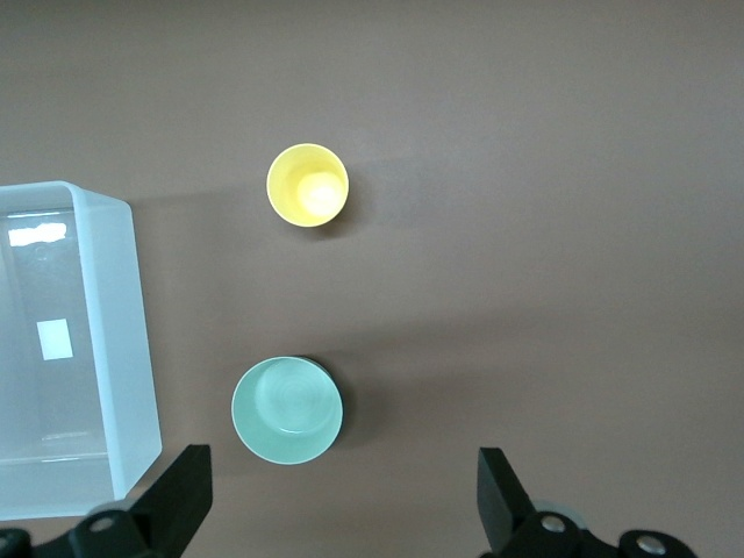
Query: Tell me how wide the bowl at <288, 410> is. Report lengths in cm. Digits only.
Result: 12.3
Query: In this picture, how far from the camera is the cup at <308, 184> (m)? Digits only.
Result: 0.480
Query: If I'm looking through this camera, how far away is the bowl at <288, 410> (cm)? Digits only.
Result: 52.7
